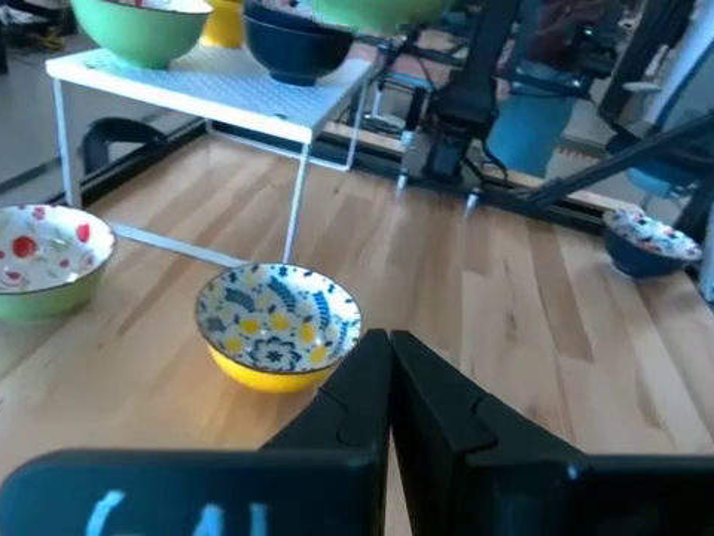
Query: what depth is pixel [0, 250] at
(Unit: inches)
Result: 15 in
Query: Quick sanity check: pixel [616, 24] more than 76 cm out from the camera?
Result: Yes
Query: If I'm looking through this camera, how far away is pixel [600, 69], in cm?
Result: 150 cm
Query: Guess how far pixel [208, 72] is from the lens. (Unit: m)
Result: 0.46 m
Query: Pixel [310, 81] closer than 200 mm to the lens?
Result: No
